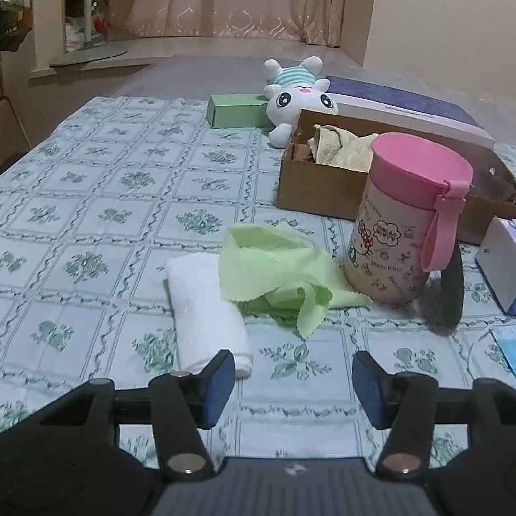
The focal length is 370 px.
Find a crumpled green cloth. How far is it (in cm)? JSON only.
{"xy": [274, 272], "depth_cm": 31.9}
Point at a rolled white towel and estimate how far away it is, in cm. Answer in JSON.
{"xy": [205, 317], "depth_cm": 26.3}
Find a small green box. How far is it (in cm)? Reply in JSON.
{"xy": [235, 110], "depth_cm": 60.8}
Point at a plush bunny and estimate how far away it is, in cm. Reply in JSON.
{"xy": [299, 98], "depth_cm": 56.0}
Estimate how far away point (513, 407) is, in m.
0.076
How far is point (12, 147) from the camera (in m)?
1.314
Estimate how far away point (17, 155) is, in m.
1.368
